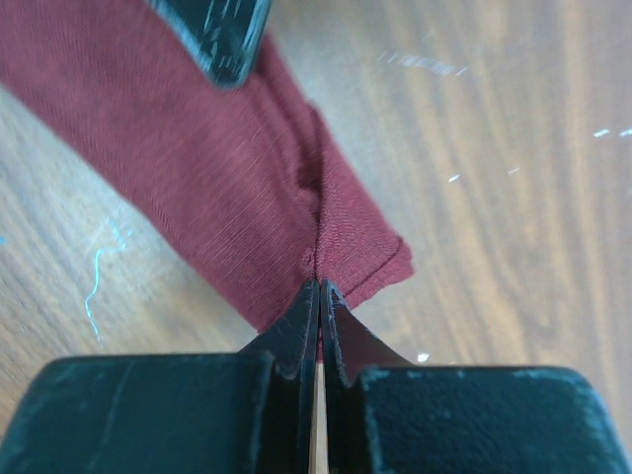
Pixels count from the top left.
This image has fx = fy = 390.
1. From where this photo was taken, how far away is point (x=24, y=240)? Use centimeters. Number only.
16.0
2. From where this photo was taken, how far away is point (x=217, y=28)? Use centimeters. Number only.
13.2
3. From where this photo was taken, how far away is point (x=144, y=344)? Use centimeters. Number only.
18.4
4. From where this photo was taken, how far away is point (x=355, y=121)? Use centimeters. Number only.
18.3
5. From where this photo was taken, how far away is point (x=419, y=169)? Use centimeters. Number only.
19.8
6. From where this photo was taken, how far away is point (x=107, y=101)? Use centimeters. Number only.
15.1
